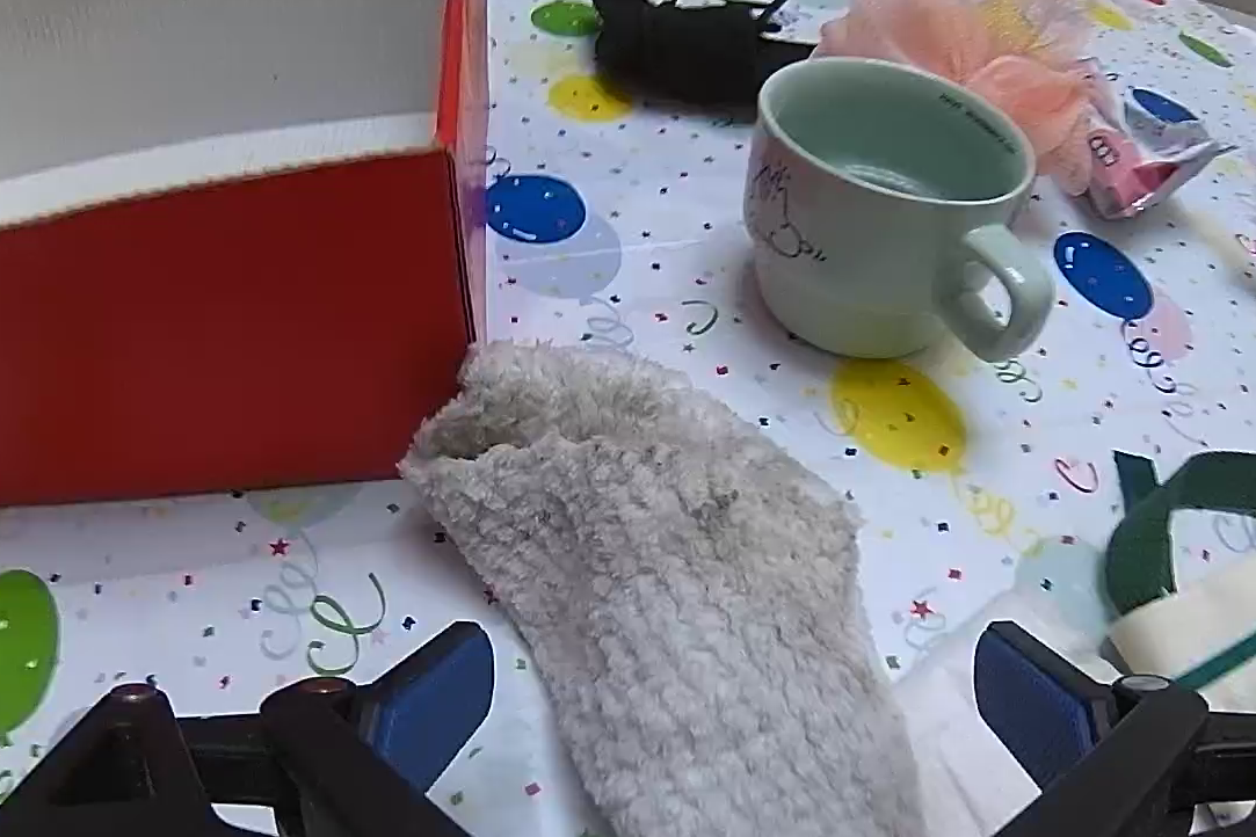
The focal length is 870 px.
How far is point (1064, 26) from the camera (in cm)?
31.1
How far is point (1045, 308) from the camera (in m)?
0.229
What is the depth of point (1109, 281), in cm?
33.6
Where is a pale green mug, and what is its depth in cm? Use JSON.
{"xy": [920, 242], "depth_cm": 23.5}
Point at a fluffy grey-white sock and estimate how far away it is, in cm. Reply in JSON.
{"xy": [675, 573], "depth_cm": 16.6}
